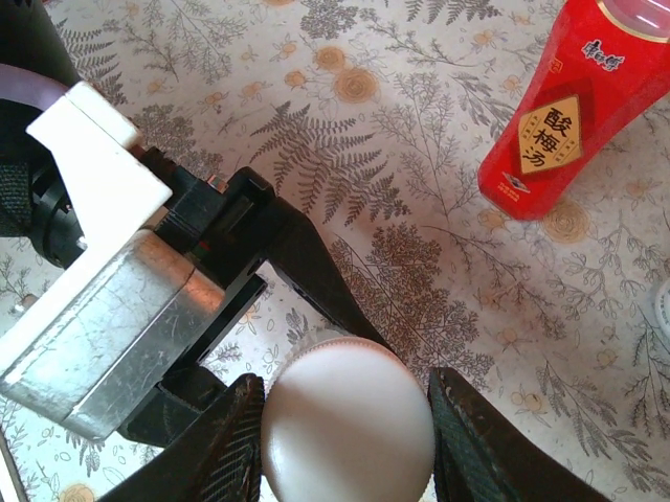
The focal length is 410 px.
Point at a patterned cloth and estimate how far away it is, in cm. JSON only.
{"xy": [369, 105], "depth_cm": 36.7}
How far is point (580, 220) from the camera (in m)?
0.32
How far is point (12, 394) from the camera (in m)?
0.08
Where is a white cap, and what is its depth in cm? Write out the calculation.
Location: (348, 436)
Endpoints: (263, 418), (431, 418)
Span in the image = 431 - 263 = 168 px
Physical span ≈ 3.6 cm
Depth = focal length × physical span / span in the image = 410 × 3.6 / 168 = 8.8 cm
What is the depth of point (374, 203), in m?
0.34
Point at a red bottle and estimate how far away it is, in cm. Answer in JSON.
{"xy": [603, 68], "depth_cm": 18.0}
